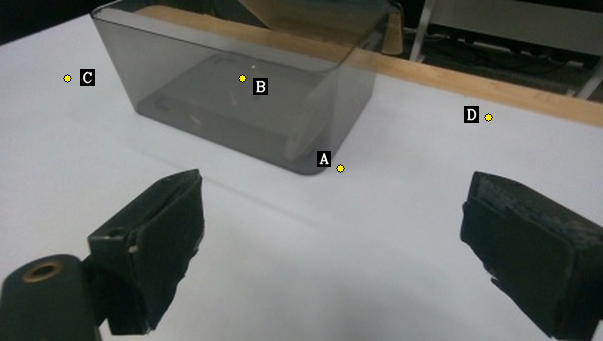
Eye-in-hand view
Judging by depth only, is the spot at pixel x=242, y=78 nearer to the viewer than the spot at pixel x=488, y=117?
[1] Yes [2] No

1

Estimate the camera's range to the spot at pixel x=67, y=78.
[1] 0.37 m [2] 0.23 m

1

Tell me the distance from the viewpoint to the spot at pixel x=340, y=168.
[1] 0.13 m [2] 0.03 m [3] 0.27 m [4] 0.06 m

3

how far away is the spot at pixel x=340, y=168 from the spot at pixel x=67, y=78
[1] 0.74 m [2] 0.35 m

2

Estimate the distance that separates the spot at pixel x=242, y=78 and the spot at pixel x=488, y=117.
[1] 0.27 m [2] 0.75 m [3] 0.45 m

1

